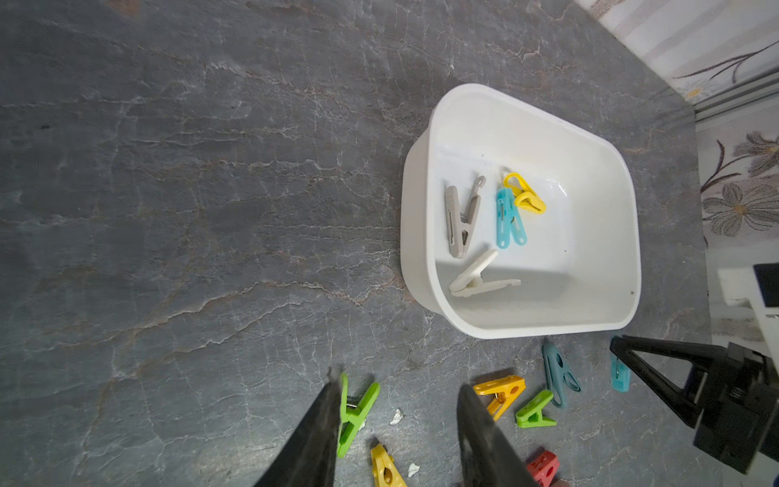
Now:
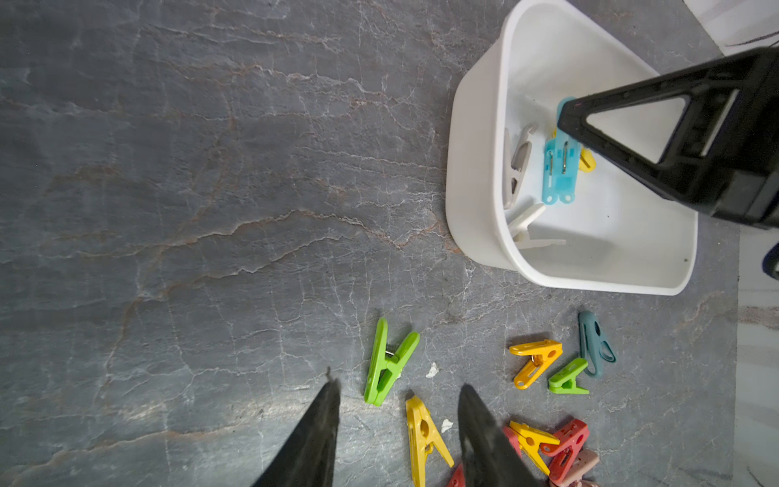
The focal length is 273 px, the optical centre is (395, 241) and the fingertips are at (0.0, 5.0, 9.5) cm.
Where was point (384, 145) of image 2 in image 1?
[341, 214]
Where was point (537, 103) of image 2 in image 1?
[486, 157]
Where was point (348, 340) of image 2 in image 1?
[311, 397]
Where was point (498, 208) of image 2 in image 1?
[432, 275]
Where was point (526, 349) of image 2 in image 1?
[488, 388]
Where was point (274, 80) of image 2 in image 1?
[237, 170]
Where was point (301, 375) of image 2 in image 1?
[267, 434]
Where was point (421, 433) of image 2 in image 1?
[385, 481]
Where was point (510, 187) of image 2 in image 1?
[461, 239]
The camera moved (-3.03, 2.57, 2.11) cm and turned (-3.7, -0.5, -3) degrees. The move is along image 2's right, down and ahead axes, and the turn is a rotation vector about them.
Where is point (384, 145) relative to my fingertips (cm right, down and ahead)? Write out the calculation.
Match in image 1: (341, 214)
Lens distortion: small, but non-square pixels can throw off triangulation
Depth by eye ≈ 18.2 cm
Right of the camera ≈ -0.8 cm
Down from the camera ≈ -6.0 cm
From the fingertips = (right, down, depth) − fingertips = (-0.8, -6.0, 18.2) − (0.0, 5.0, 9.5) = (-0.8, -11.0, 8.7) cm
If I closed now, would that point be between the fingertips? no
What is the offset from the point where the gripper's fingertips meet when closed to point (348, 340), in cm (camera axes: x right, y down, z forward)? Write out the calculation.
Match in image 1: (311, 397)
Lens distortion: small
Without the rotation = (311, 397) rotated by (3.7, 0.5, 3) degrees = (309, 370)
Shift in x = 309 − 348 = -39 px
Pixels from centre = 309 − 395 = -86 px
Depth = (focal length × move right − pixels from centre × move ahead) ÷ shift = (273 × (-3.03) − (-86) × 2.11) ÷ (-39) = (-827.19 − (-181.46)) ÷ (-39) = -645.73 ÷ (-39) = 16.6 cm
Right of the camera ≈ -2.9 cm
Down from the camera ≈ 5.7 cm
From the fingertips = (right, down, depth) − fingertips = (-2.9, 5.7, 16.6) − (0.0, 5.0, 9.5) = (-2.9, 0.7, 7.1) cm
If I closed now, would that point be between the fingertips? no
